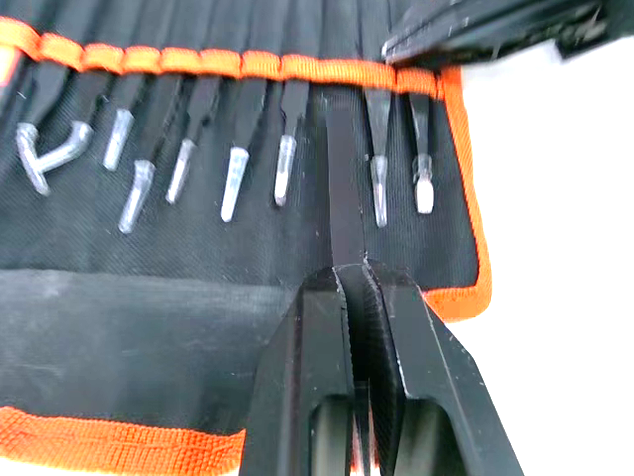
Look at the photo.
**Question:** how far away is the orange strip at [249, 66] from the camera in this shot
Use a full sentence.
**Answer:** The scene depth at the orange strip at [249, 66] is 6.2 inches.

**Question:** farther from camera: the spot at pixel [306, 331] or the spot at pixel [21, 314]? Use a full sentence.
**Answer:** In terms of distance to the camera, between the spot at pixel [306, 331] and the spot at pixel [21, 314] the larger belongs to the spot at pixel [21, 314].

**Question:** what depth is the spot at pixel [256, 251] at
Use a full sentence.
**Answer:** The distance between the camera and the spot at pixel [256, 251] comes out to 5.2 inches.

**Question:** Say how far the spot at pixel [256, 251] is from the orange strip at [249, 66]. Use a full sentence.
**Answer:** The actual distance between the spot at pixel [256, 251] and the orange strip at [249, 66] is close to 3.1 inches.

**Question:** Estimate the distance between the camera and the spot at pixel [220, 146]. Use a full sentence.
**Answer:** The photo places the spot at pixel [220, 146] at a depth of 5.8 inches.

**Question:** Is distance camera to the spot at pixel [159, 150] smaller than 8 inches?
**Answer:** Yes.

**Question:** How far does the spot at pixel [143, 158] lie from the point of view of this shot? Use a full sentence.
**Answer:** In camera coordinates, the spot at pixel [143, 158] has a depth of 5.5 inches.

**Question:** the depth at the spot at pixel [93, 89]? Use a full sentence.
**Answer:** The spot at pixel [93, 89] appears at a camera distance of 5.9 inches.

